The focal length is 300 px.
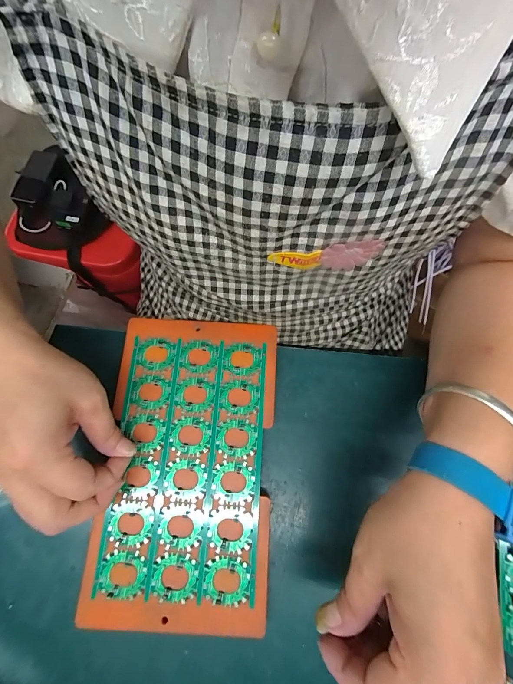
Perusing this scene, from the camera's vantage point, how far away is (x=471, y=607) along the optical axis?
0.445ft

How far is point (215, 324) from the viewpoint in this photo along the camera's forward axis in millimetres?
282

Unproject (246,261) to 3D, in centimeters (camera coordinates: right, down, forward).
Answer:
(-0.7, -5.6, 20.8)

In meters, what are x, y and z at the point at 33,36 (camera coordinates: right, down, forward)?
(-0.103, -0.141, 0.137)

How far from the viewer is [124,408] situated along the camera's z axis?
0.840 ft

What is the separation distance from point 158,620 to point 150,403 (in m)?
0.159

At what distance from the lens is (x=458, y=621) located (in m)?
0.133

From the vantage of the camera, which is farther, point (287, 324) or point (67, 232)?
point (67, 232)

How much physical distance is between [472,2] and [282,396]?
0.249 m

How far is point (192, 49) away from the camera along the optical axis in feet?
0.410

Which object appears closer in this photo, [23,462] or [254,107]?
[254,107]

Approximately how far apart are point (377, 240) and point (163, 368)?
198mm

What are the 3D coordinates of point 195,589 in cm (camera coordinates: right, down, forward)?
(-4.6, 18.5, 22.2)

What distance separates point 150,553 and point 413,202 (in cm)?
29.7

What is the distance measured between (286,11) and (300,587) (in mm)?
351

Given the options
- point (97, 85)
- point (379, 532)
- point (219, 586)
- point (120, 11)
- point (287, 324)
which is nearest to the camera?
point (120, 11)

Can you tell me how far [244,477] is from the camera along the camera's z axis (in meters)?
0.243

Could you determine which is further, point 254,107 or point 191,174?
point 191,174

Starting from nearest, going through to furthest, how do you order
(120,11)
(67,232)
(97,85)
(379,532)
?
(120,11) < (97,85) < (379,532) < (67,232)

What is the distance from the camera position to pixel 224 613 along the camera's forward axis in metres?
0.219

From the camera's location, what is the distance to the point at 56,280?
0.975ft

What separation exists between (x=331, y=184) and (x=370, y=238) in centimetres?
5.4

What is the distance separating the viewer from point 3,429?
172 mm
